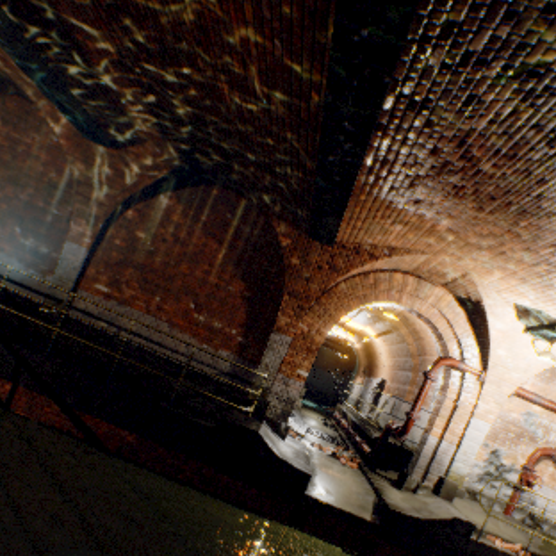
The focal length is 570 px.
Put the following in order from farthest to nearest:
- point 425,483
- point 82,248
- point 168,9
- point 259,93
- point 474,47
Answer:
1. point 82,248
2. point 425,483
3. point 259,93
4. point 168,9
5. point 474,47

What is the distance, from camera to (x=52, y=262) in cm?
1357

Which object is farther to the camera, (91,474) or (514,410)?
(514,410)

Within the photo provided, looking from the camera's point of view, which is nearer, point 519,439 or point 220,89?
point 220,89

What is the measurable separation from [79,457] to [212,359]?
3.71 metres

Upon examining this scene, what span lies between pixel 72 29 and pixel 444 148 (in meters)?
5.17

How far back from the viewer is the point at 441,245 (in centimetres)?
1044

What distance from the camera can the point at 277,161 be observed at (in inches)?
380

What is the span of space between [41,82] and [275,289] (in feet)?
19.4

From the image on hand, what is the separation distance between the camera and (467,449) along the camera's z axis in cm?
1247

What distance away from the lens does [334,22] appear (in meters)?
4.86

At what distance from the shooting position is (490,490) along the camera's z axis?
1249 centimetres

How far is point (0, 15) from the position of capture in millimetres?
8322

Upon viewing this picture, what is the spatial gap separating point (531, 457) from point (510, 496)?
3.44ft

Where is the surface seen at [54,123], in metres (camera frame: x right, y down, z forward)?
(-4.56, -2.98, 12.87)

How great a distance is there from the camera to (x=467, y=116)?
5.85m

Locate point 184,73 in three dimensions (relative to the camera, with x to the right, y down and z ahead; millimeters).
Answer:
(-1242, -2643, 8535)

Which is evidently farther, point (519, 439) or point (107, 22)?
point (519, 439)

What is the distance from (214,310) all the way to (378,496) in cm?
558

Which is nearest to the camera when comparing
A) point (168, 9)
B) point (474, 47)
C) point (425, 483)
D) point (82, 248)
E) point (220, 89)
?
point (474, 47)

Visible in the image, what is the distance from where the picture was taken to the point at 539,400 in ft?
41.3

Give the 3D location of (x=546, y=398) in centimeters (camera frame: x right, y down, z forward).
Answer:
(631, 285, 1279)

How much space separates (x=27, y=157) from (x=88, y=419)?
6.45m
